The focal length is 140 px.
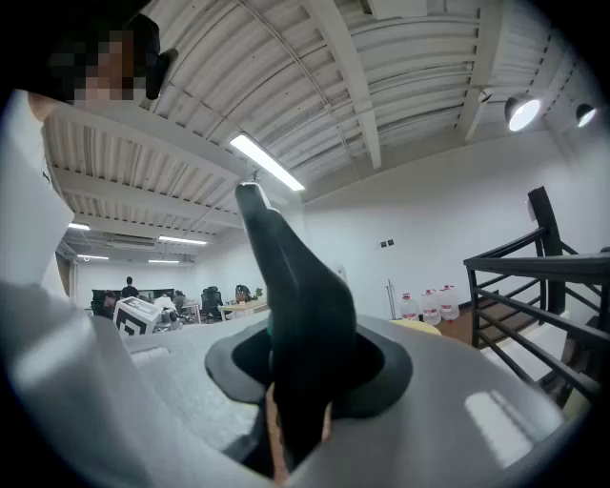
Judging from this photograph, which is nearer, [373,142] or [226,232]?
[373,142]

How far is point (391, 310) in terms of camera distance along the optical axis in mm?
1943

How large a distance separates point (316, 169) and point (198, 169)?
1.924m

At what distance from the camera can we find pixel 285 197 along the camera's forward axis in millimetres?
2626

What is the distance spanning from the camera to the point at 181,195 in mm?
2110

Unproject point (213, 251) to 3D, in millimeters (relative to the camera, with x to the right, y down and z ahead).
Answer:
(-3143, 373, 4224)

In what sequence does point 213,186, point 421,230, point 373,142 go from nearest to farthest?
1. point 373,142
2. point 421,230
3. point 213,186

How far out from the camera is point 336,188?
8.184 feet

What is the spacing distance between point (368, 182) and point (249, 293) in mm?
3350

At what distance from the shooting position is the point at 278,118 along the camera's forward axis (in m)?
1.370

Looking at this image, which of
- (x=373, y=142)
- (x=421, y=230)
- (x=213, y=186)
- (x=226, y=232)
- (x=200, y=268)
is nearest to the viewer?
(x=373, y=142)

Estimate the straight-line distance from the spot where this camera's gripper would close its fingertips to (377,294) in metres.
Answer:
2.395

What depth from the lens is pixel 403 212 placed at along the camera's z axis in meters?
2.016

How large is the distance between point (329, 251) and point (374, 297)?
108.4 cm

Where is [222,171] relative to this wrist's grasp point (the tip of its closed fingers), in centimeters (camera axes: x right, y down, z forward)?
(-109.8, -92.6, 146.0)

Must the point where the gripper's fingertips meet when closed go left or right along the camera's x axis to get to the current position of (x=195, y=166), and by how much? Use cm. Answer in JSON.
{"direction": "left", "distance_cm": 135.8}

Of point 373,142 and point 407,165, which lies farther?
point 407,165

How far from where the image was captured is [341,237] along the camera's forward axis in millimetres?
2456

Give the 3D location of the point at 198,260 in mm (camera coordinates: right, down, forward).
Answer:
(-4117, 776, 4555)

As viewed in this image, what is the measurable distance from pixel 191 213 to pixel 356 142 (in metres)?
3.234

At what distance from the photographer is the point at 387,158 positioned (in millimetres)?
2110

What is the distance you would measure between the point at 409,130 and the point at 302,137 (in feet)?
5.599

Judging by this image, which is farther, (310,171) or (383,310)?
(310,171)

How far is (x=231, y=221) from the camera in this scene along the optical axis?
123.17 inches

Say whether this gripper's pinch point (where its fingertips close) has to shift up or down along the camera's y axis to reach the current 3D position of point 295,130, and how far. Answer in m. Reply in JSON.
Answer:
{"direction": "up", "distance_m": 1.443}

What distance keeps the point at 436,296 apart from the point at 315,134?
274.4 centimetres

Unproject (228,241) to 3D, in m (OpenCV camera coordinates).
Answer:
(-2.373, 0.053, 3.876)
